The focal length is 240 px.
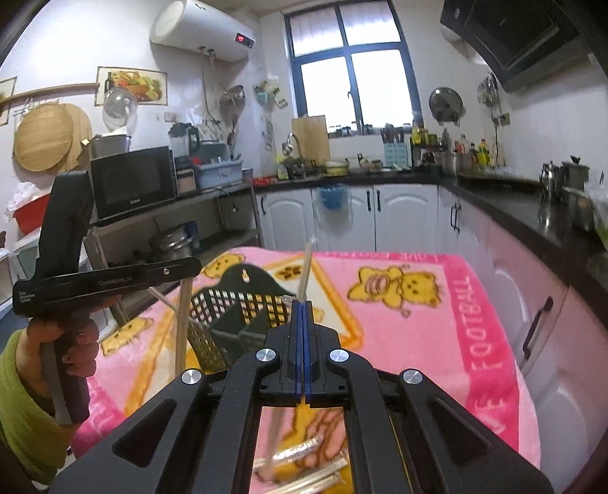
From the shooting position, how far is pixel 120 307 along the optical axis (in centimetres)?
75.7

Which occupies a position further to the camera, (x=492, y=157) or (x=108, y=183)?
(x=492, y=157)

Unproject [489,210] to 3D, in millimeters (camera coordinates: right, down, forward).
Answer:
(480, -95, 466)

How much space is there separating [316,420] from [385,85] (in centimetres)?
225.0

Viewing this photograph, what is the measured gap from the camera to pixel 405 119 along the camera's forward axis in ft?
5.458

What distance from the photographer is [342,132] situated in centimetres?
187.1

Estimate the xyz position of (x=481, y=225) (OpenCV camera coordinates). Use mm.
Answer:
(550, -67, 582)

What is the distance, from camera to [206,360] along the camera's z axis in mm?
311

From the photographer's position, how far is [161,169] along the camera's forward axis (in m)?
0.885

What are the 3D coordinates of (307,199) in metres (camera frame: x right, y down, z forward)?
(0.021, -0.318, 1.557)

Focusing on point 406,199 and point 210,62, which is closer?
point 406,199

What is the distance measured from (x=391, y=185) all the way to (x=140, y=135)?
62.70 inches

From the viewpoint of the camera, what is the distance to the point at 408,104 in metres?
1.606

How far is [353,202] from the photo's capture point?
57.06 inches

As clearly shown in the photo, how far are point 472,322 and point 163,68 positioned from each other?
2.078 m

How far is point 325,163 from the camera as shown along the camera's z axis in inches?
71.84

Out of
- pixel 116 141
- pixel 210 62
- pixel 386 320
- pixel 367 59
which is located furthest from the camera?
pixel 367 59

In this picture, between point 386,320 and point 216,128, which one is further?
point 216,128

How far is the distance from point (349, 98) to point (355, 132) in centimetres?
33.8

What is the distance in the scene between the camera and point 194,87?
1402mm

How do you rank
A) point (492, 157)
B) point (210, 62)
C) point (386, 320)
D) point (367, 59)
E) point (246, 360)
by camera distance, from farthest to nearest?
point (367, 59) > point (210, 62) > point (492, 157) > point (386, 320) > point (246, 360)

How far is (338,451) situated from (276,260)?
1.945 ft

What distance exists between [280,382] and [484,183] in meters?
1.040
